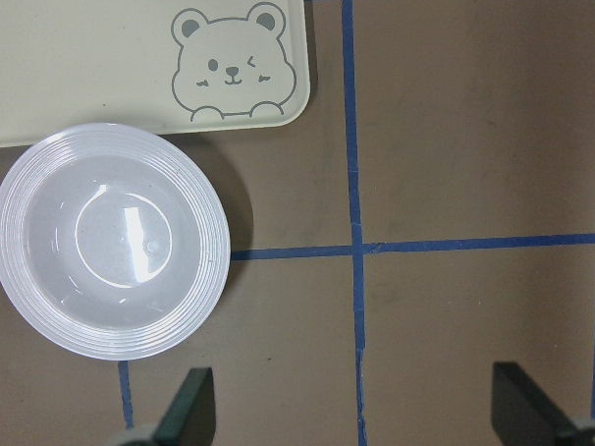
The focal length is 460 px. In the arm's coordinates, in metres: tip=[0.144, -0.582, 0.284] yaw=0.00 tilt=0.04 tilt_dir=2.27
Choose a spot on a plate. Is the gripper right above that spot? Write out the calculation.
Plate: pixel (114, 239)
Going straight down, the gripper lands at: (338, 246)
Error right in the image: about -0.218 m
Error up in the image: about 0.012 m
Image right, in the arm's axes = (cos(yaw), sin(yaw)) = (cos(0.00), sin(0.00)) = (1.000, 0.000)
Image up, in the arm's axes = (-sin(yaw), cos(yaw)) = (0.000, 1.000)
Move = error right * image right + error up * image up = -0.218 * (1.000, 0.000) + 0.012 * (0.000, 1.000) = (-0.218, 0.012) m
New position = tip + move = (0.144, -0.582) + (-0.218, 0.012) = (-0.074, -0.570) m
Distance to move = sqrt((-0.218)^2 + 0.012^2) = 0.218 m
Lined up (within 0.02 m)? 0.218 >= 0.02, so no
